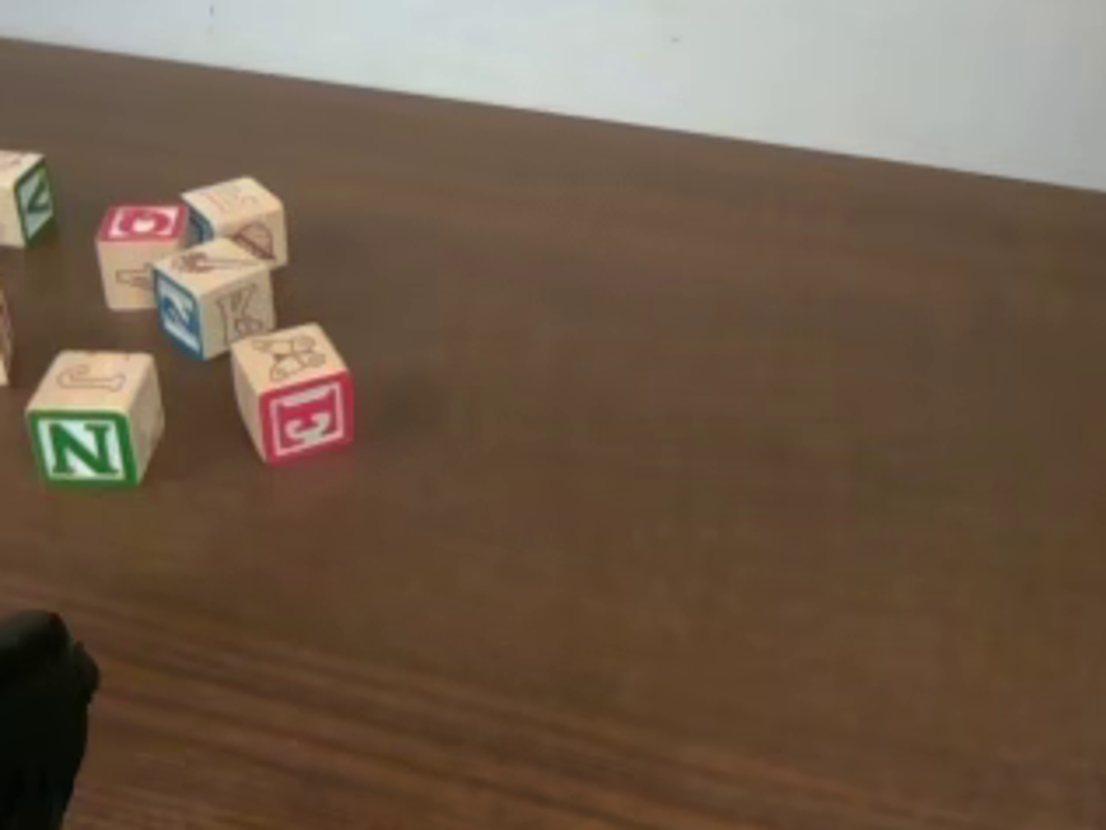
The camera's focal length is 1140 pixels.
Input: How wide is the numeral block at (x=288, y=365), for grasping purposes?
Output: 3.6 cm.
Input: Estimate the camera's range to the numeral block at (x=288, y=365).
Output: 36.4 cm.
